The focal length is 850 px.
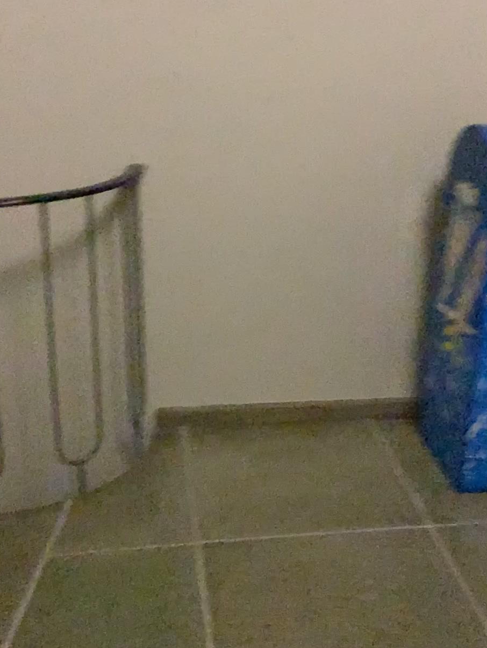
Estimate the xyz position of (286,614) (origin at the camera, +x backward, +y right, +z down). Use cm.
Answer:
(-209, 11, 71)

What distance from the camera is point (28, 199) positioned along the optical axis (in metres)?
2.33

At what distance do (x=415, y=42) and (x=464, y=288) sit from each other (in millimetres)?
808

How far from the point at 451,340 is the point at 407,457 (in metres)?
0.51

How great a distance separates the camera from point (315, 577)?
2.22 m

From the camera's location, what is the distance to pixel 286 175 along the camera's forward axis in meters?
2.76

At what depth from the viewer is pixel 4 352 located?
2.81 meters

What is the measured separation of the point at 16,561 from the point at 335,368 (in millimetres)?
1260

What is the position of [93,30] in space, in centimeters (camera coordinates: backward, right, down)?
(-254, -44, -86)

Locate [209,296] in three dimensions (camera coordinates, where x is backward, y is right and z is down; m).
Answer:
(-2.87, -0.11, -0.09)

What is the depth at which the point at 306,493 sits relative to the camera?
8.57 ft

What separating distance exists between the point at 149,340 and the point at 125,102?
78cm

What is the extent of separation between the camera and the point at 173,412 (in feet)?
9.90

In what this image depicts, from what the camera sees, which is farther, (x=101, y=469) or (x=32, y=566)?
(x=101, y=469)

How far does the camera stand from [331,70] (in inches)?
105

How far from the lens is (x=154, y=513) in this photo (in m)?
2.54

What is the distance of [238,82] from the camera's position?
2639 millimetres

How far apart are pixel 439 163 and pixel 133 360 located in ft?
4.00

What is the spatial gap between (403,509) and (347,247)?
34.8 inches
